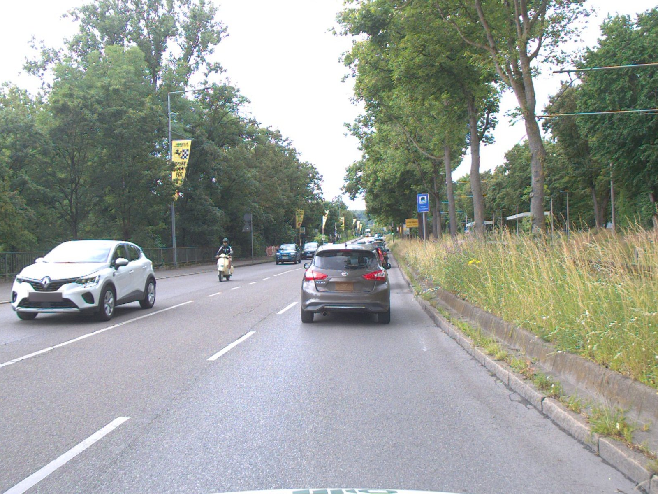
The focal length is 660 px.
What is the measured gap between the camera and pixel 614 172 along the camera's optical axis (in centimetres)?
4477

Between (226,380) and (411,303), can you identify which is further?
(411,303)

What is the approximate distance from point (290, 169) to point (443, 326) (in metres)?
67.0

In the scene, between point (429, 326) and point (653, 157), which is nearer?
point (429, 326)

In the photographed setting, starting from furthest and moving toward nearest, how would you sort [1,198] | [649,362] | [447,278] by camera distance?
[1,198], [447,278], [649,362]

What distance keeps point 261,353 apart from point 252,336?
1.74 m

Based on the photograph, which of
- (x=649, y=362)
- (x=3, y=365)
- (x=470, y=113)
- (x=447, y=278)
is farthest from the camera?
(x=470, y=113)

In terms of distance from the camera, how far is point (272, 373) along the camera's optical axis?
7.92 m

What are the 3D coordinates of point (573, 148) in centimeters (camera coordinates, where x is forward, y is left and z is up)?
(5187, -1888, 723)

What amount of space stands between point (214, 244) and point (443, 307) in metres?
39.9

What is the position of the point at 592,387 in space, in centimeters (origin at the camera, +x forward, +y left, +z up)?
(616, -241, -122)

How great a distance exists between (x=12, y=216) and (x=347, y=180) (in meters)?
36.0

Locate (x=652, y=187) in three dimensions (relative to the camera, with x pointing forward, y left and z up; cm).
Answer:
(3994, -1915, 337)

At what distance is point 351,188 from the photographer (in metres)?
61.2

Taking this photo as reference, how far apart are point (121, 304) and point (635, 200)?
38023mm

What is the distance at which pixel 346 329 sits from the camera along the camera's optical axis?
12060 mm

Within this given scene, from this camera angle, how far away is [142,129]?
36238 mm

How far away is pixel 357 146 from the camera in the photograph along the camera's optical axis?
33.6 meters

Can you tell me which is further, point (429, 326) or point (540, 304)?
point (429, 326)

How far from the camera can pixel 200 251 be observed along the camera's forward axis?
46126 millimetres

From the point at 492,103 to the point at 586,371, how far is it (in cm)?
1799

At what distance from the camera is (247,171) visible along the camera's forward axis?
54213 millimetres

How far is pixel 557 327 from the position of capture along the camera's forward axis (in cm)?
750
